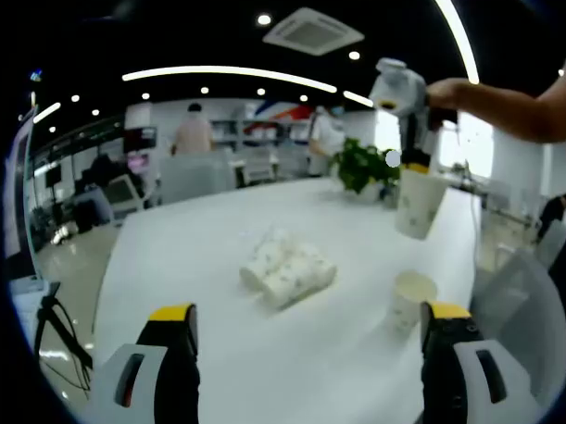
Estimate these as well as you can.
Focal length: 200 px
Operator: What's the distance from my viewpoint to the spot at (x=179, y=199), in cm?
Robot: 102.6 cm
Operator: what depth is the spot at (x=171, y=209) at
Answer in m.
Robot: 0.878 m
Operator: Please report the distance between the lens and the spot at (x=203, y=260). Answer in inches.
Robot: 18.1 in
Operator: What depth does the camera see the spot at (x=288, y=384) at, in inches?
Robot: 6.9 in
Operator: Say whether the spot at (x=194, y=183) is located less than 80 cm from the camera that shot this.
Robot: No
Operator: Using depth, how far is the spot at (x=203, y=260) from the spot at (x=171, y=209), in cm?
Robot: 56.6 cm
